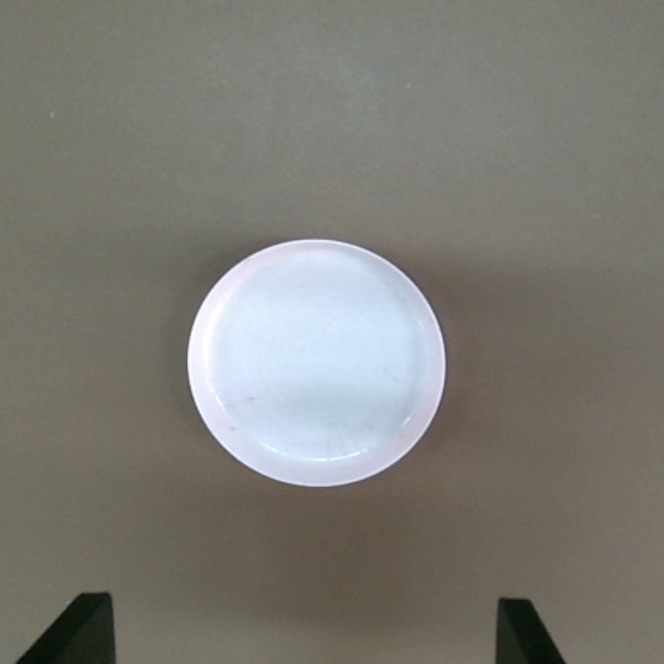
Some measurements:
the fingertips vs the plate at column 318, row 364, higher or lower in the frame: lower
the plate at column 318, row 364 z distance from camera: 48.5 centimetres
